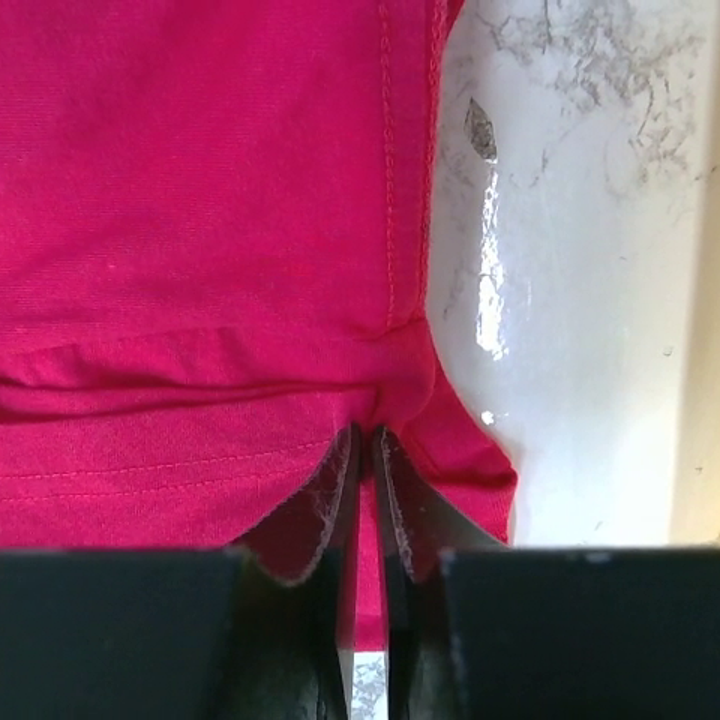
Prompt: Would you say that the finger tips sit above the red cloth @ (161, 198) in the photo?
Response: No.

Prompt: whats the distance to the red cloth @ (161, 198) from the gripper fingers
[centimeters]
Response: The gap between the jaw tips and the red cloth @ (161, 198) is about 7.5 cm.

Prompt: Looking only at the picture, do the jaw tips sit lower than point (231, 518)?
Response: No.

